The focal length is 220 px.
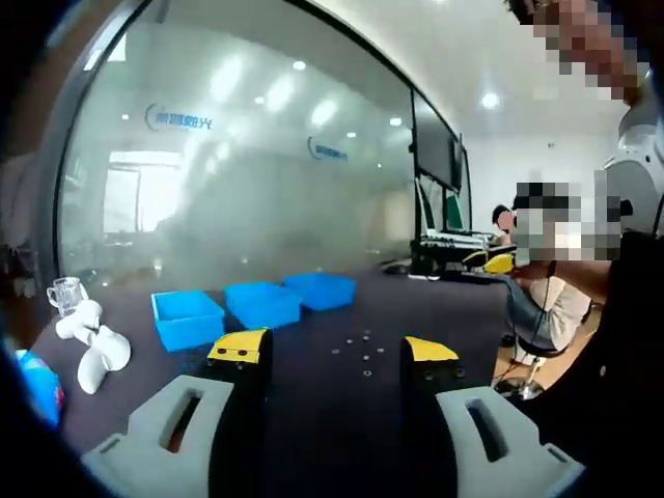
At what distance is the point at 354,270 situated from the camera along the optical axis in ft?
3.063

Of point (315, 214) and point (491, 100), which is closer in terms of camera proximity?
point (315, 214)

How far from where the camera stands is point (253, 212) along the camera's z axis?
2.278 ft

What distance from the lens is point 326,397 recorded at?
194mm

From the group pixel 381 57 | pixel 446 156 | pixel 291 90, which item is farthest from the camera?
pixel 381 57

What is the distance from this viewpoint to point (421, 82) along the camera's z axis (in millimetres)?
1667

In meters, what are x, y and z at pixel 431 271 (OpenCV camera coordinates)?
(0.362, 0.126, 0.806)

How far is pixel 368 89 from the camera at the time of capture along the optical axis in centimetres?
113.3

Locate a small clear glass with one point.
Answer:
[65, 295]

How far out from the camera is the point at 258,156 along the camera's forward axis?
2.263ft

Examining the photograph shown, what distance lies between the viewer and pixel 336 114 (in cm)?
94.8

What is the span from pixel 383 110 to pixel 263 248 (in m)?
1.156

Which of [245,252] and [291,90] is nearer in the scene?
[245,252]

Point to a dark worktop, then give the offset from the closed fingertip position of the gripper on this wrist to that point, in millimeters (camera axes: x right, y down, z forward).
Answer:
(342,405), offset (7, 122, 57)

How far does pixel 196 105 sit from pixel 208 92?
0.064 metres

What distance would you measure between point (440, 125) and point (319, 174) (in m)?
0.697

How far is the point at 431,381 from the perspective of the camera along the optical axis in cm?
6.3

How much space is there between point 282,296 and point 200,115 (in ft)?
1.985

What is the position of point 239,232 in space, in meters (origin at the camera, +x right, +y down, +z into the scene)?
(-0.321, -0.020, 0.661)
